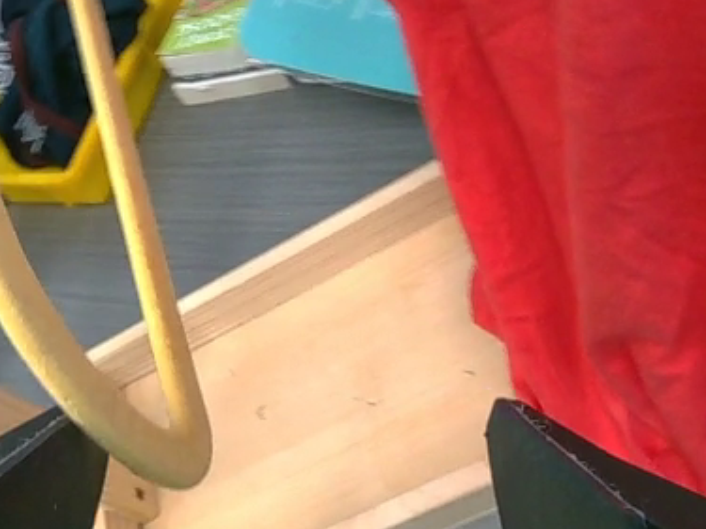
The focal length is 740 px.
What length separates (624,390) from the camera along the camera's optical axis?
357mm

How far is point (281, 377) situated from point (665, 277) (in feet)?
1.11

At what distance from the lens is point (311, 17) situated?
639mm

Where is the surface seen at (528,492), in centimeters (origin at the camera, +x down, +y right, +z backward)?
(3.8, 2.9, -12.2)

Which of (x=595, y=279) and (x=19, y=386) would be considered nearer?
(x=595, y=279)

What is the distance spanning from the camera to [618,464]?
0.352ft

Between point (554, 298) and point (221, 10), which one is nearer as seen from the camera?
point (554, 298)

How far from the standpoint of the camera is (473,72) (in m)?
0.32

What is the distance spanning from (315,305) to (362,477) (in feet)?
0.48

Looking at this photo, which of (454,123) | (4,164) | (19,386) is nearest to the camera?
(454,123)

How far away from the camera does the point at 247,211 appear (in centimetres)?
67.6

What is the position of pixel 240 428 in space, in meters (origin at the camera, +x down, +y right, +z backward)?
(0.126, -0.087, -0.556)

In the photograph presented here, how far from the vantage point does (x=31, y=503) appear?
105 millimetres

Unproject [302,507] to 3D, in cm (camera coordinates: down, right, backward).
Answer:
(17.1, -3.6, -50.4)

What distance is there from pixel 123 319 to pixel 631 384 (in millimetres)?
469

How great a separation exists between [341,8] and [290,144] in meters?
0.13

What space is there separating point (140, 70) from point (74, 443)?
2.364ft

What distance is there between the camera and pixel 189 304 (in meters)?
0.58

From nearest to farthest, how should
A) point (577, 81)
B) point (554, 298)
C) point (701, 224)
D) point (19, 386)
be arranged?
point (577, 81) → point (701, 224) → point (554, 298) → point (19, 386)

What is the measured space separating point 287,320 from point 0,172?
1.517 feet

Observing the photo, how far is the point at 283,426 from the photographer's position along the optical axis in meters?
0.54

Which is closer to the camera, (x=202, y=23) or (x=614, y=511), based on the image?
(x=614, y=511)

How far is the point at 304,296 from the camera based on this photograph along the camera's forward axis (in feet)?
1.95
